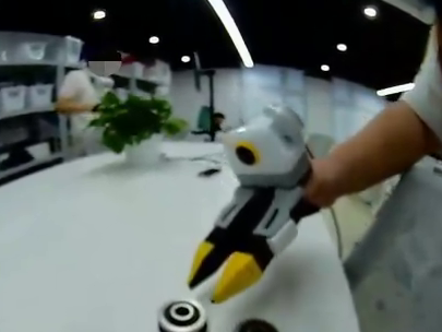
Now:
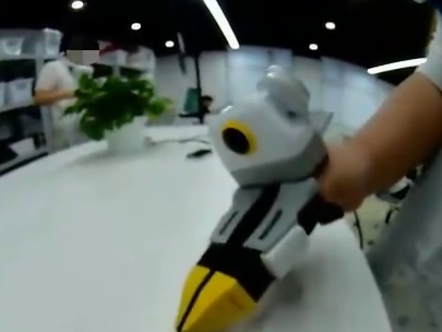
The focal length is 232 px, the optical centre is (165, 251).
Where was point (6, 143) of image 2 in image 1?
[22, 145]
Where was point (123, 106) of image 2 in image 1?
[143, 124]
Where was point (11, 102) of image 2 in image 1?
[31, 106]
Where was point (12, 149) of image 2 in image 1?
[28, 151]
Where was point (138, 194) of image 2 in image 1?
[155, 204]
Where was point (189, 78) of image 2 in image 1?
[203, 95]
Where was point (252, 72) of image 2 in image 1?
[264, 91]
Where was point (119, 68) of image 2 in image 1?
[136, 80]
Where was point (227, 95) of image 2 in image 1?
[239, 113]
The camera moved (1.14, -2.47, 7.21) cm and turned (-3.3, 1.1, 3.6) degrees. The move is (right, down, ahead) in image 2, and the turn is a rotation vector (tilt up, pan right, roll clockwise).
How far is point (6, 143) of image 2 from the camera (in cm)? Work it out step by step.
In image 1: (22, 145)
Lens distortion: too large to triangulate
Depth ≈ 180.6 cm
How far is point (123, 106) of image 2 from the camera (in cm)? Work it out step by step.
In image 1: (143, 124)
Lens distortion: too large to triangulate
Depth ≈ 62.0 cm
